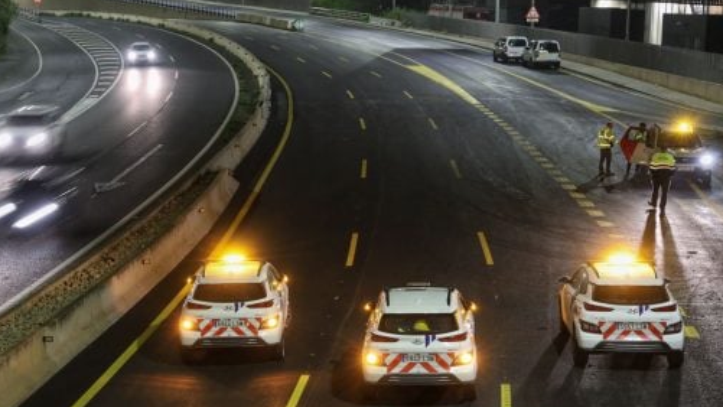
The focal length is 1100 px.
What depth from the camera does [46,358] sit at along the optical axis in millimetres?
18135

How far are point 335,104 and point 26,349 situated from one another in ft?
117

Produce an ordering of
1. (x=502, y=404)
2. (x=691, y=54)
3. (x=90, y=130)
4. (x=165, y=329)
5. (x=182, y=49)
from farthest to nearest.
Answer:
(x=182, y=49)
(x=691, y=54)
(x=90, y=130)
(x=165, y=329)
(x=502, y=404)

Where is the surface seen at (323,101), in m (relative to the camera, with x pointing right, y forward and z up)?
(-1.80, 53.00, 4.89)

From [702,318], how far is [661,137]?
1427 centimetres

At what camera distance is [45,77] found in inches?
2561

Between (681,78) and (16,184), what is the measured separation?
120ft

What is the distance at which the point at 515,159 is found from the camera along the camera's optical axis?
3892cm

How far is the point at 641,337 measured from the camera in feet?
57.9

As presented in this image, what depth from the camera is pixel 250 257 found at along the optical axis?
26176mm

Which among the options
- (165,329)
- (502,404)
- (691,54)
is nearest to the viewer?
(502,404)

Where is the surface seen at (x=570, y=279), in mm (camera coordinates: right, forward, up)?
(3743, 19912, -1356)

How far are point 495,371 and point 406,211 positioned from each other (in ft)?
43.7

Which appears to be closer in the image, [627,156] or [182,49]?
[627,156]

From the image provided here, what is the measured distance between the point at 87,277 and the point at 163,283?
6.12ft

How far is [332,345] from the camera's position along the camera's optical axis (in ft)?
64.7

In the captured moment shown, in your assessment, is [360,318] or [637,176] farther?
[637,176]

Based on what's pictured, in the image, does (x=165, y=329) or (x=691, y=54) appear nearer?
(x=165, y=329)

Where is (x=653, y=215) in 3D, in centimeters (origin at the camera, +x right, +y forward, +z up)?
(802, 3068, -34)

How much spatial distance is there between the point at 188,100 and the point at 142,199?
22.1m

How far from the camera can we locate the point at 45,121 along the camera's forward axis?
45945mm

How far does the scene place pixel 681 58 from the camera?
58.4m

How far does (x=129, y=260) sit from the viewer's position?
22.7 meters
